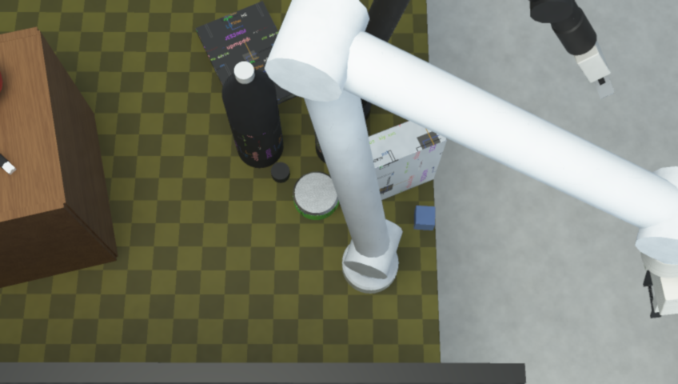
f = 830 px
Q1. What's the distance from my viewpoint to the bottle at (253, 115)?
A1. 1.33 m

Q2. Of the plug at (6, 165) and the block at (424, 218), is the latter farther from the camera?
A2. yes

Q3. Please report the distance between the lens and the cap at (280, 172).
A3. 1.53 m

Q4. Which one is less deep in the scene, the spot at pixel (69, 257) or the spot at pixel (547, 216)?
A4. the spot at pixel (69, 257)

